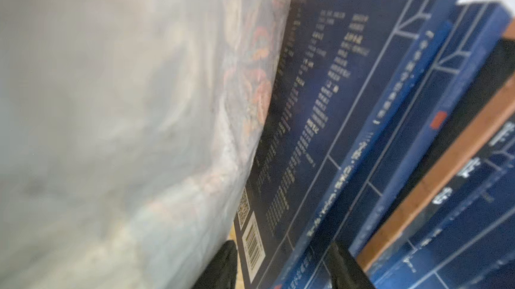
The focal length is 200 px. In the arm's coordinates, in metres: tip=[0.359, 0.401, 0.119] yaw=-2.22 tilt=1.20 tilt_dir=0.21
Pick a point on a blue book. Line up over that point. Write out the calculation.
Blue book: pixel (325, 103)
Going straight down, the gripper lands at: (289, 252)
Gap right in the picture: about 0.024 m
Gap up in the picture: about 0.063 m
Picture right, in the arm's axes = (cos(yaw), sin(yaw)) = (cos(-2.22), sin(-2.22)) = (-0.605, -0.797)
Picture up, in the arm's axes = (-sin(yaw), cos(yaw)) = (0.797, -0.605)
Move = gap right * picture right + gap up * picture up = 0.024 * (-0.605, -0.797) + 0.063 * (0.797, -0.605) = (0.036, -0.057) m
Goal = tip + move = (0.359, 0.401) + (0.036, -0.057) = (0.395, 0.344) m
Length of the move = sqrt(0.036^2 + (-0.057)^2) = 0.067 m
Lined up already (within 0.02 m)? 0.067 >= 0.02, so no
